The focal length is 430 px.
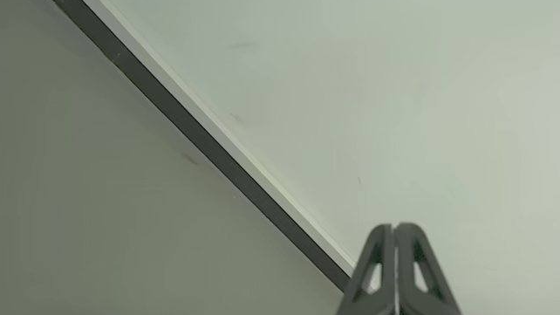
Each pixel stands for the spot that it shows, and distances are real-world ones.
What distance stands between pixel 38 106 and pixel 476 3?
591mm

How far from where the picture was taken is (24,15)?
2.310ft

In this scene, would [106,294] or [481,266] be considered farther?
[481,266]

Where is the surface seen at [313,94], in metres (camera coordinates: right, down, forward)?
(0.055, -0.098, 0.684)

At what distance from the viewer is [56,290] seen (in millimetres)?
531

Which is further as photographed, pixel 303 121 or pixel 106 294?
pixel 303 121

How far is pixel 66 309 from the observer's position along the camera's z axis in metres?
0.527

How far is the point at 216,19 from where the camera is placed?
0.681 meters

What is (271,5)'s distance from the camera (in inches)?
25.27

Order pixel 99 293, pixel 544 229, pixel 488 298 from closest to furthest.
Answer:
pixel 99 293
pixel 544 229
pixel 488 298

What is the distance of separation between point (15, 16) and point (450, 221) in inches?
28.30

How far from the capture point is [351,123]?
0.685m

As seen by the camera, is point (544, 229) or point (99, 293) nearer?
point (99, 293)

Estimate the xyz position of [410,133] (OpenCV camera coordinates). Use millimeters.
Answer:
(206, -40, 660)

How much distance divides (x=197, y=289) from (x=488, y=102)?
511 millimetres

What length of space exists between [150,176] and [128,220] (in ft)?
0.290

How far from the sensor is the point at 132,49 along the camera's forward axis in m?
0.739

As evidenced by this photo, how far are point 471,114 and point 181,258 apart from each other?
1.586 feet

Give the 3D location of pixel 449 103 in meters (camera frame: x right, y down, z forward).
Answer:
(0.253, -0.085, 0.615)

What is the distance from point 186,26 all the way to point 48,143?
0.248 meters

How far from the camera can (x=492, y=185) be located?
650 millimetres

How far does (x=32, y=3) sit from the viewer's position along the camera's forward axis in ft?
2.371

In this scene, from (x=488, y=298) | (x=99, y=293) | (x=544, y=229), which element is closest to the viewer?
(x=99, y=293)
